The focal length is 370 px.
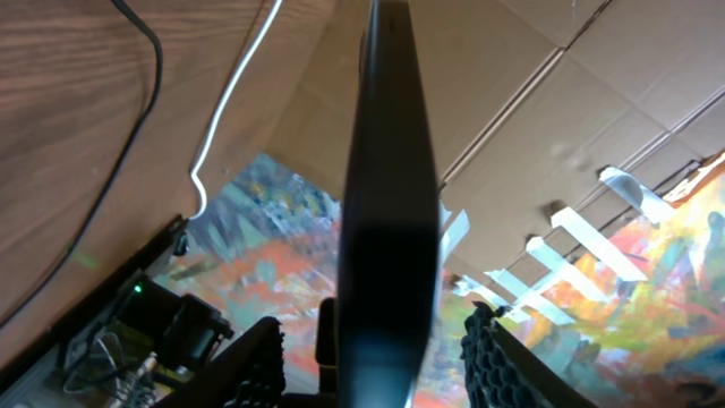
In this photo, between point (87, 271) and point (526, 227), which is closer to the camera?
point (87, 271)

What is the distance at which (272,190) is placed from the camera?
1.100 metres

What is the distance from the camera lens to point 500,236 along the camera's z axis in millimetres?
1008

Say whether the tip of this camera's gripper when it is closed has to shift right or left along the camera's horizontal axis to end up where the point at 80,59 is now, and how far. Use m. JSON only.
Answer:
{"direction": "left", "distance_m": 0.177}

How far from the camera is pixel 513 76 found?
0.789 meters

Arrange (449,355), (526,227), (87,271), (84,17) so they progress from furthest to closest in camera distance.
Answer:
1. (449,355)
2. (526,227)
3. (87,271)
4. (84,17)

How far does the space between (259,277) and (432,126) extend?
0.800 meters

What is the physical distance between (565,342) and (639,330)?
204 mm

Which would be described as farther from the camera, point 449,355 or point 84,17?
point 449,355

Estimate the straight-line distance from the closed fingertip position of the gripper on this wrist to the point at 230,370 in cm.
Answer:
3.7

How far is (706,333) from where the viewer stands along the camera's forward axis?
103.4 cm

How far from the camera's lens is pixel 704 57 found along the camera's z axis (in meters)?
0.708

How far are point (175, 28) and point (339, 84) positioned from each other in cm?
60.0

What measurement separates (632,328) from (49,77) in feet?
4.526

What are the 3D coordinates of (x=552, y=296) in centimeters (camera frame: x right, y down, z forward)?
(55.6, 27.0, 108.0)

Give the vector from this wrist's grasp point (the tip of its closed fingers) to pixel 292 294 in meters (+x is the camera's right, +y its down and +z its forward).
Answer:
(-0.249, 0.281, 1.203)

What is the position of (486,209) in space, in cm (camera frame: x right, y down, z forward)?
(32.4, 1.1, 97.0)

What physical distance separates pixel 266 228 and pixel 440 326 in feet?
2.170

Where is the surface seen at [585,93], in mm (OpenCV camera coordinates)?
(473, -238, 781)

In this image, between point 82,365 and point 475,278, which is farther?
point 475,278

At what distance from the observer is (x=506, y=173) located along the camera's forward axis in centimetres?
90.7

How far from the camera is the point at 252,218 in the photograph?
1.167 m

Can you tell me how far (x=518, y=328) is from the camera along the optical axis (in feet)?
3.839

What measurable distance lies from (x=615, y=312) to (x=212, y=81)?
1202 mm

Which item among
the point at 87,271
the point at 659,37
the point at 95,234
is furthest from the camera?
the point at 659,37

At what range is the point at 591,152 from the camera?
0.841 meters

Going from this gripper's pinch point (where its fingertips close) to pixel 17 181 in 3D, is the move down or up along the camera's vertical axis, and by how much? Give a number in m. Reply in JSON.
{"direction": "up", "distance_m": 0.049}
